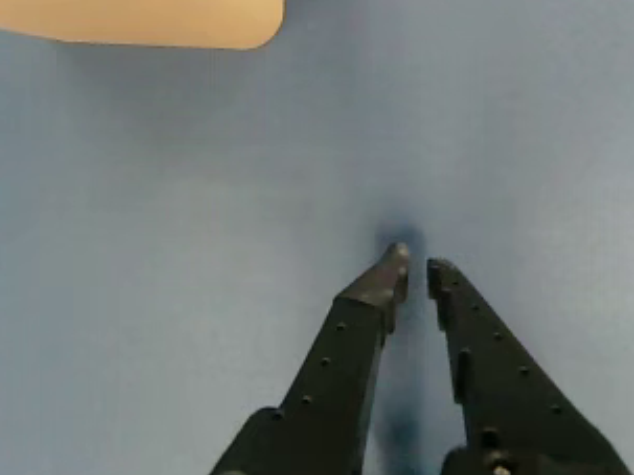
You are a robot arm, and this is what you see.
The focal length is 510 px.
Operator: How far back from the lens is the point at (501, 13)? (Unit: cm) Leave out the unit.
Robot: 12.9
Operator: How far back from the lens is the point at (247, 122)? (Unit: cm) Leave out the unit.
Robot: 14.7
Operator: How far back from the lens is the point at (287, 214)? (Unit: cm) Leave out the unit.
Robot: 15.0
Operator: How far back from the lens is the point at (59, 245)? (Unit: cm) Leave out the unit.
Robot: 16.3
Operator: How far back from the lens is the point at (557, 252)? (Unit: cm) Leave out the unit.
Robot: 14.0
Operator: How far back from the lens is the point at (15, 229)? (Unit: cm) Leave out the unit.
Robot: 16.4
